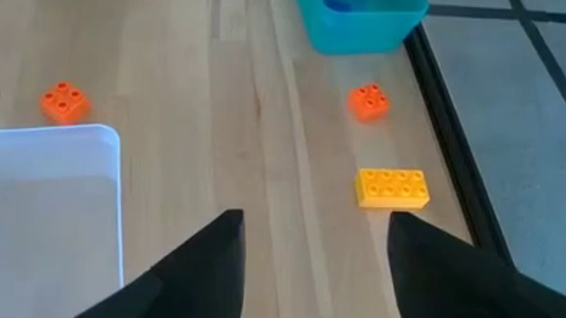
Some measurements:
### As a diptych made by cutting this image in two, which panel omits the orange block @ (65, 104), left or right?
A. right
B. left
A.

### If you pan a magnifier downward starting at the photo's top edge, which of the yellow block @ (389, 189) or the orange block @ (65, 104) does it pass over first?
A. the yellow block
B. the orange block
B.

### Swinging the camera left or right would put the orange block @ (65, 104) closer to the centre of view. Which is it?
A. left
B. right
A.

